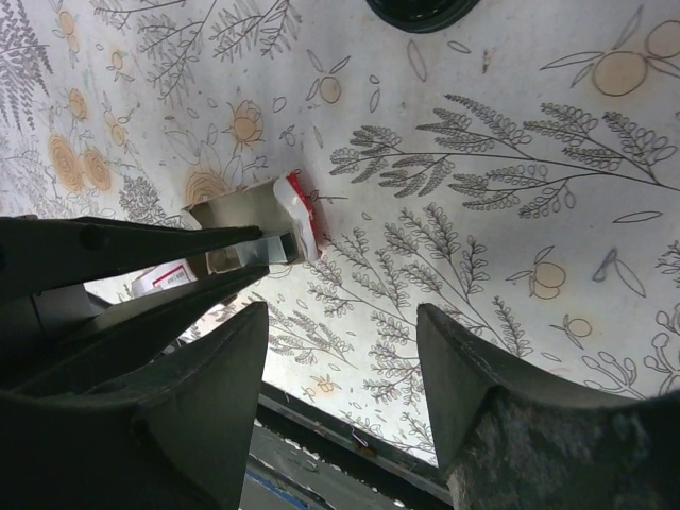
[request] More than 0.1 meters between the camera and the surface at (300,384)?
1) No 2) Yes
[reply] 2)
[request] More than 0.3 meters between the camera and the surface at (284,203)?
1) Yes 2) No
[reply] 2)
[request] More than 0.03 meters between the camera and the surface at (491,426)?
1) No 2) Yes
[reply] 2)
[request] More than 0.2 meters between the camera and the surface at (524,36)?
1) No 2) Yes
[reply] 1)
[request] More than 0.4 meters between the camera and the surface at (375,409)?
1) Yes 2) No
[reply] 2)
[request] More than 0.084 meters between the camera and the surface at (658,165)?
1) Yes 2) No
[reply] 1)
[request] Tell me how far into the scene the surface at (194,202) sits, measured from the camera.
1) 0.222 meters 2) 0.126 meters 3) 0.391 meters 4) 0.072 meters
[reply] 1)
